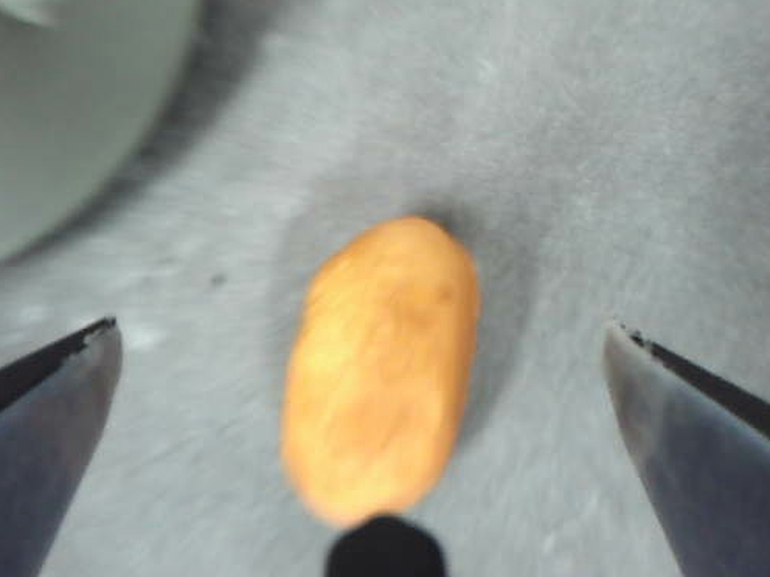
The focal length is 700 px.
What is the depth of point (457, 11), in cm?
27.8
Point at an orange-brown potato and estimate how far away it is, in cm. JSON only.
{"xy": [376, 383], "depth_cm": 19.4}
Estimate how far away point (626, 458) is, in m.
0.229
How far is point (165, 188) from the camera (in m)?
0.280
